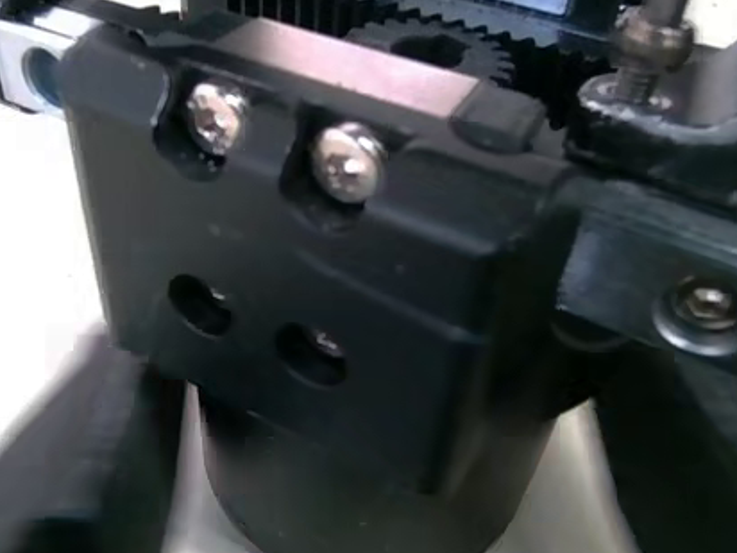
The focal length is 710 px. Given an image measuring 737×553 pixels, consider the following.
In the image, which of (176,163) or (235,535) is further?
(235,535)

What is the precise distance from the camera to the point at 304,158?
0.050 m

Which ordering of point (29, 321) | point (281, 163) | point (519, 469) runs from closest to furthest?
point (281, 163) → point (519, 469) → point (29, 321)

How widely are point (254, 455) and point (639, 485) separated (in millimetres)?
40

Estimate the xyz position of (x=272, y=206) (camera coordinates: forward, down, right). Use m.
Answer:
(0.049, -0.005, -0.007)

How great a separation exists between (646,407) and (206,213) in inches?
1.91

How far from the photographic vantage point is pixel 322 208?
0.050 m

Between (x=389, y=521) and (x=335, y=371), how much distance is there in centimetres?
2.7

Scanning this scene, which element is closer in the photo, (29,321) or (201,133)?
(201,133)

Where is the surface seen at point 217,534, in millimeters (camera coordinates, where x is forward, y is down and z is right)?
(92, 33, -20)

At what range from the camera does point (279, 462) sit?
0.071m

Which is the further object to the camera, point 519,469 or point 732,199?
point 519,469

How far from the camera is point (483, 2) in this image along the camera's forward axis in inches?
2.89

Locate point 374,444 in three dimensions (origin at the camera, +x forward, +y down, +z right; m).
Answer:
(0.056, 0.013, 0.000)

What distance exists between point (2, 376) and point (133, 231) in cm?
6.8

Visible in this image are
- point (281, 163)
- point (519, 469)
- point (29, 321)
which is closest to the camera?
point (281, 163)

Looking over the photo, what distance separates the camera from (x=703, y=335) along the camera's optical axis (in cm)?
5.2

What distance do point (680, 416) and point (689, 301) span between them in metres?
0.020

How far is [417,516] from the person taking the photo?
0.074 meters

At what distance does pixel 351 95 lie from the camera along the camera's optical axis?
5.0 cm

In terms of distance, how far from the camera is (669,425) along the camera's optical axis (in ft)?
0.225

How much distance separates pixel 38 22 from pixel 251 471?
49 mm

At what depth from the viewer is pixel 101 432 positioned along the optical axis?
0.063 meters
